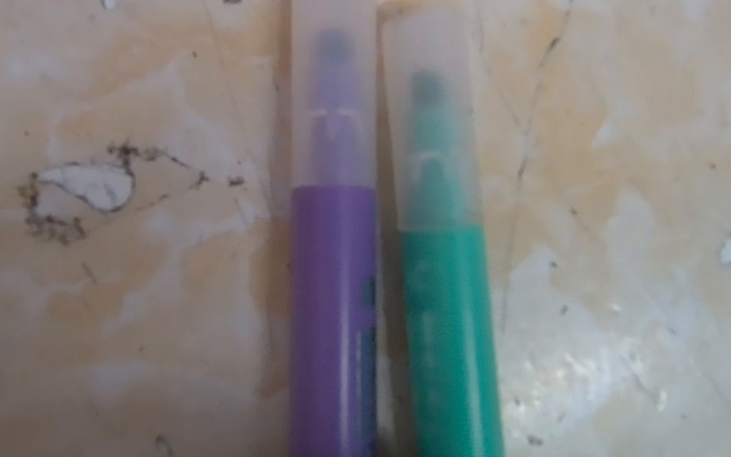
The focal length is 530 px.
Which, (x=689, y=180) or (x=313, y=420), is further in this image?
(x=689, y=180)

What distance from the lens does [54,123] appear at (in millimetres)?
92

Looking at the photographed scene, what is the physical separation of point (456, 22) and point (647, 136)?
43 mm

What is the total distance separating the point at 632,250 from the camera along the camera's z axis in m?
0.110

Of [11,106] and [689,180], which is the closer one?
[11,106]

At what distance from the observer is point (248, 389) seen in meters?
0.099

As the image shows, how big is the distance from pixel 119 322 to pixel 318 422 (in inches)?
1.56

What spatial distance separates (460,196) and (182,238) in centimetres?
5.1

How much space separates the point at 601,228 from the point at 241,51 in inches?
3.01

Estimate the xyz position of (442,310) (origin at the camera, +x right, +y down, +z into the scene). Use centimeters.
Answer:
(1.3, 1.3, 9.5)

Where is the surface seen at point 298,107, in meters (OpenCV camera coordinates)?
(-0.013, -0.021, 0.098)

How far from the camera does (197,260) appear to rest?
0.097 metres

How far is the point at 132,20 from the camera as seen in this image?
94 mm

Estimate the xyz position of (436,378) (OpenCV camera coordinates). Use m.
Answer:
(0.012, 0.024, 0.095)

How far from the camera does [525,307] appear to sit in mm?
107

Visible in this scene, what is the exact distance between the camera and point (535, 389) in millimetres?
107

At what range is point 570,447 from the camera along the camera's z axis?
108mm

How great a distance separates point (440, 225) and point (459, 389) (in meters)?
0.026

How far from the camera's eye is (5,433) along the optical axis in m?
0.092

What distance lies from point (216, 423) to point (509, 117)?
0.254 feet
